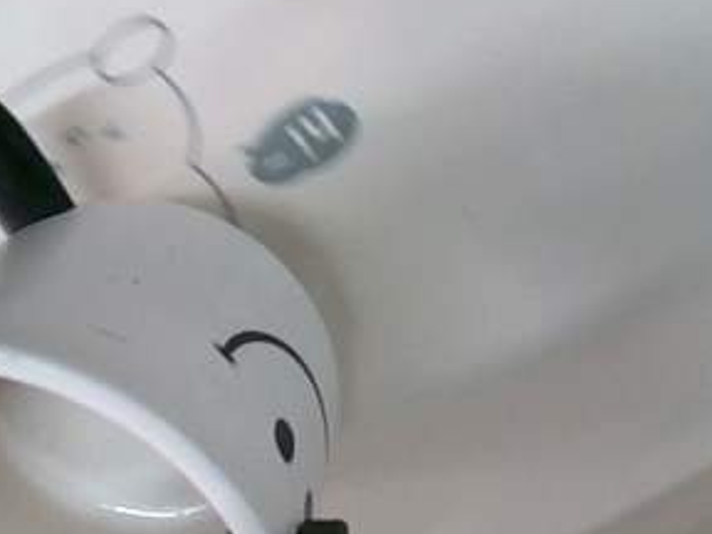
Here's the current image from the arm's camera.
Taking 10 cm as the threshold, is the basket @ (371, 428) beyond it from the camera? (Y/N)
not visible
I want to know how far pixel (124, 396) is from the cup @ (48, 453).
9.4 cm
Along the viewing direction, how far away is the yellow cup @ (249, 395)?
no yellow cup in this image
